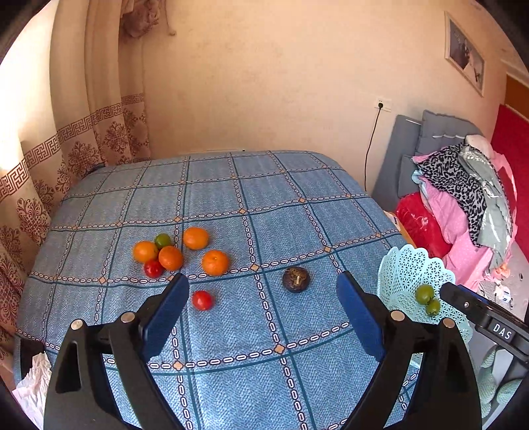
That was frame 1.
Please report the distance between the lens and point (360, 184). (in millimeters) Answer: about 1540 millimeters
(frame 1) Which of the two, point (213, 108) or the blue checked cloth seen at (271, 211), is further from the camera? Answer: point (213, 108)
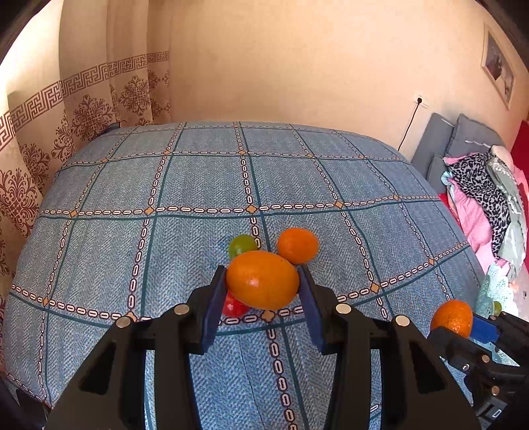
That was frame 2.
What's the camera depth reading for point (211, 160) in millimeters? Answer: about 304 millimeters
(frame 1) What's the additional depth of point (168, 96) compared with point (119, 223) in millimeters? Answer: about 560 millimeters
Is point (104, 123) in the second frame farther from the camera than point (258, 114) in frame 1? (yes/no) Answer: no
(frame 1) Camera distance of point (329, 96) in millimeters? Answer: about 1046 millimeters
